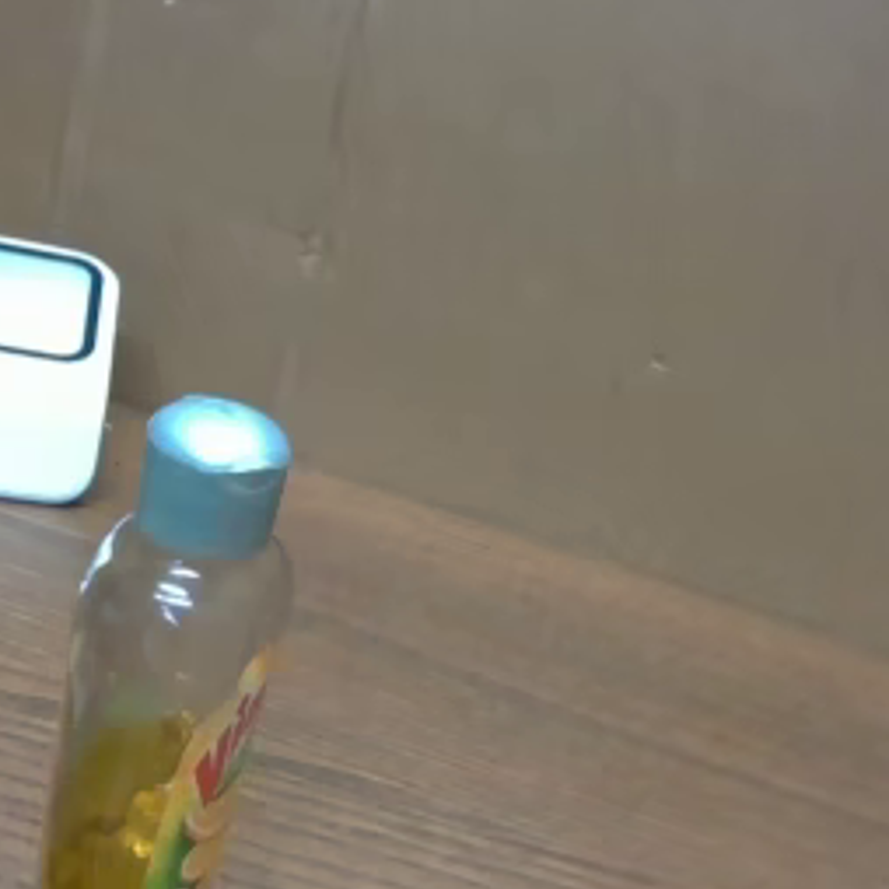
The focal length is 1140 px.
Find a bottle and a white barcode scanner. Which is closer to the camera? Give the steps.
Bottle: pixel (187, 586), depth ≈ 23.9 cm
White barcode scanner: pixel (8, 355), depth ≈ 51.2 cm
Compare the depths: 23.9 < 51.2
Closer to the camera: bottle
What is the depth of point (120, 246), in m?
0.634
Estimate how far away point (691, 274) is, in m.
0.572
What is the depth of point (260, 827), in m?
0.374
